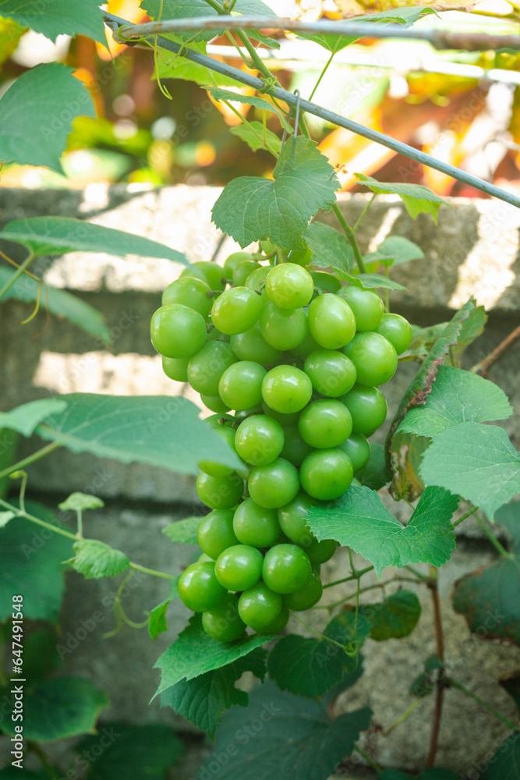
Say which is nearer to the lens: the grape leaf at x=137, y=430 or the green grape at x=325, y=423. the grape leaf
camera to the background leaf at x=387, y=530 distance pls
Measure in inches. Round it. 12 in
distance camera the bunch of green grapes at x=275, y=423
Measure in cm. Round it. 32 cm
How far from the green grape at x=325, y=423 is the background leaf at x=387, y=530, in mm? 58 mm
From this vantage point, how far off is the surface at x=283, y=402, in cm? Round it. 31 cm
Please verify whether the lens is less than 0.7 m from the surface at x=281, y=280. yes
